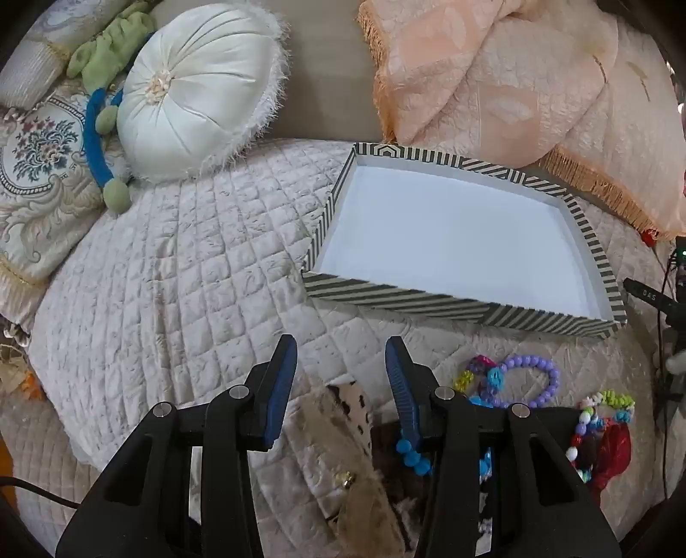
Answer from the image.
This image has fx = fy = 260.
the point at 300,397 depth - 170 millimeters
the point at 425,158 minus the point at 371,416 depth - 149 millimeters
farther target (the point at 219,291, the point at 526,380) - The point at 219,291
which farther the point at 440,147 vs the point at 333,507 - The point at 440,147
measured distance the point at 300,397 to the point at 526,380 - 177 millimeters
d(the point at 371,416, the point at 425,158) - 307 millimeters
